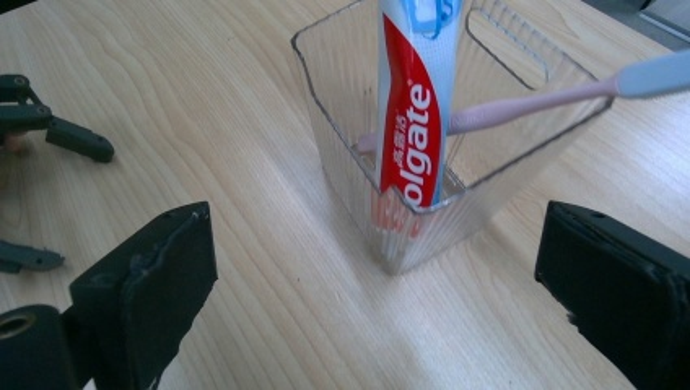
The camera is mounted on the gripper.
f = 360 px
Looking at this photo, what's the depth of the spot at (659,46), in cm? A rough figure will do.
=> 30 cm or so.
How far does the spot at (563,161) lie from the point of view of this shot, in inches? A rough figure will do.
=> 10 in, roughly.
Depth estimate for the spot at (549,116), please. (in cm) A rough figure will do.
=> It's 17 cm away.
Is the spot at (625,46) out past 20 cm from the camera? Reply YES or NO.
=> YES
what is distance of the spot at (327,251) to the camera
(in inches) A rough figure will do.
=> Looks like 9 in.
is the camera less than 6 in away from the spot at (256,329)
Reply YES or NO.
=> NO
